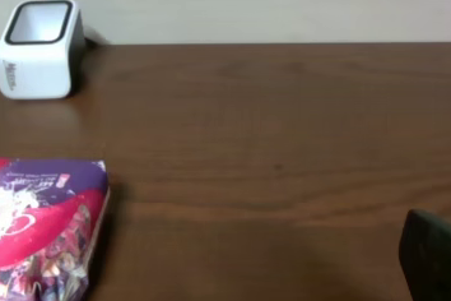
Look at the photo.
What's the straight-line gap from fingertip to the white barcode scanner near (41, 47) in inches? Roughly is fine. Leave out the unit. 17
